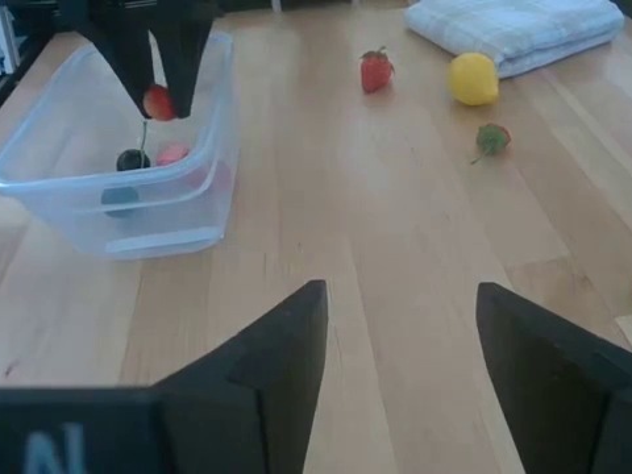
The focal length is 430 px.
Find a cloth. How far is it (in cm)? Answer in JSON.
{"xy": [516, 28], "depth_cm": 39.8}
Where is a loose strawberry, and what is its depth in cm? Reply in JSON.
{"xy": [375, 70], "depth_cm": 39.5}
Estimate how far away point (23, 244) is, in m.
0.289
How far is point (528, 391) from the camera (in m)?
0.078
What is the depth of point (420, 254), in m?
0.268
